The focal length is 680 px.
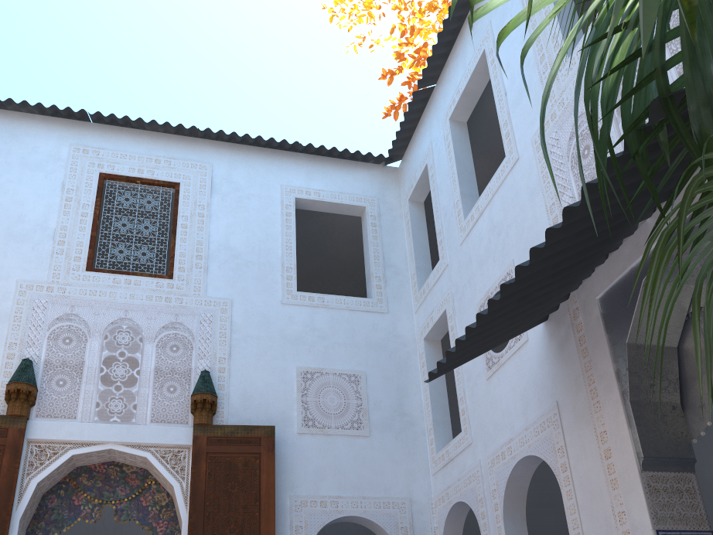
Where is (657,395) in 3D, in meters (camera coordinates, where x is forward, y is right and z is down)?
(2.96, 1.33, 0.56)

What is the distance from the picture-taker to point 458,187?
512 centimetres

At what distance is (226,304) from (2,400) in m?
1.73

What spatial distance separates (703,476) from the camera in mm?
6614

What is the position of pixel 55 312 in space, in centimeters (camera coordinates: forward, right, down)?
(492, -220, 33)

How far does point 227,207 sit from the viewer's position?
5878mm

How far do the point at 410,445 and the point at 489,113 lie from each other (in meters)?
3.00

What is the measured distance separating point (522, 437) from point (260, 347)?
226 centimetres

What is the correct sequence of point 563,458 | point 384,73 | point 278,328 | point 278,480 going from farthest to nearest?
point 384,73
point 278,328
point 278,480
point 563,458

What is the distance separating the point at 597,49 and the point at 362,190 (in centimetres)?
456

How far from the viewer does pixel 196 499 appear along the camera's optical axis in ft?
14.2

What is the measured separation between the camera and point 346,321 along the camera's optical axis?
5.55 metres

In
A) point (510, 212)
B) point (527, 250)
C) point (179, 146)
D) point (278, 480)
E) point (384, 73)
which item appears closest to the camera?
point (527, 250)

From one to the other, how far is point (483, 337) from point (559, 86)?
1563 mm

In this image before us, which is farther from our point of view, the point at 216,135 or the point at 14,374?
the point at 216,135

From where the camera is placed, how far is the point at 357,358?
5.38 m

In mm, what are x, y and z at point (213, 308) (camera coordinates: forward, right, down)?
(5285, -1114, 316)

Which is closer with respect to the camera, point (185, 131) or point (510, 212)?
point (510, 212)

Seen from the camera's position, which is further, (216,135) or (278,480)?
(216,135)

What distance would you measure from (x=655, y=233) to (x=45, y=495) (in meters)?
4.34

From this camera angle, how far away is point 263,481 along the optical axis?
4.49 metres

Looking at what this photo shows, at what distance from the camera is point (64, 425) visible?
445 cm

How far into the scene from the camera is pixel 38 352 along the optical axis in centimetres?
471
